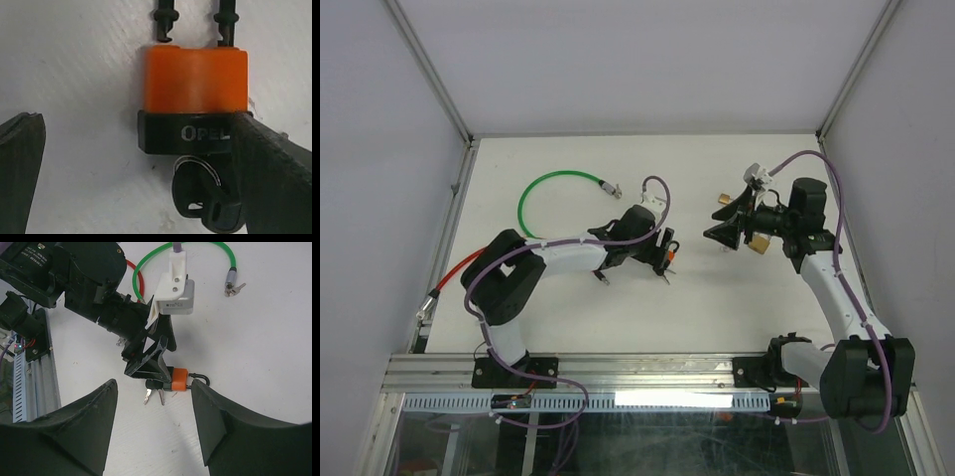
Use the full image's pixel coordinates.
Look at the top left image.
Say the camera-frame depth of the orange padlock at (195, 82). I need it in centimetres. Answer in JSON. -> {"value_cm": 15.3}
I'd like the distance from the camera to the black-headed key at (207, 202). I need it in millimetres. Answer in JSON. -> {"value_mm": 163}
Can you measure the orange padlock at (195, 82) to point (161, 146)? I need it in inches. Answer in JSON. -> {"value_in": 1.1}
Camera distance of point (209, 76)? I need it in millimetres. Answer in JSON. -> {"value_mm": 154}
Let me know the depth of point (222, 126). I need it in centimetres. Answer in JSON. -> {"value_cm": 15.7}
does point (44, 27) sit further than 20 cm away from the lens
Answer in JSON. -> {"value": false}
